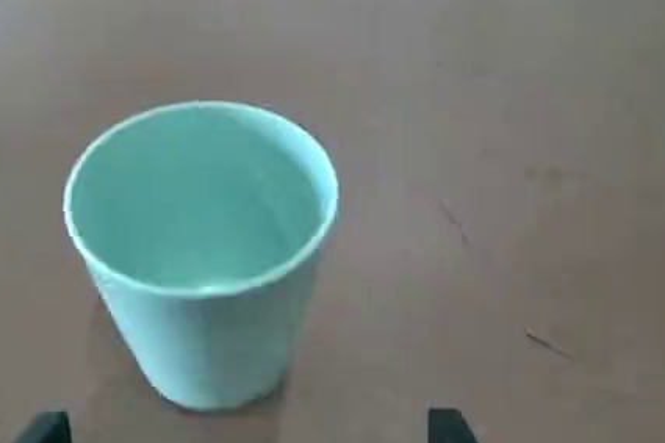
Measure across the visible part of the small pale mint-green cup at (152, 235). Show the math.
Physical size ~ 7.1 cm
Edge pixels: (64, 208), (312, 285)
Size in the image = sqrt((312 - 64)**2 + (285 - 208)**2) = 260 px
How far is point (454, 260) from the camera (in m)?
0.262
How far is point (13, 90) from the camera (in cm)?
33.7
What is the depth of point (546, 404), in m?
0.216
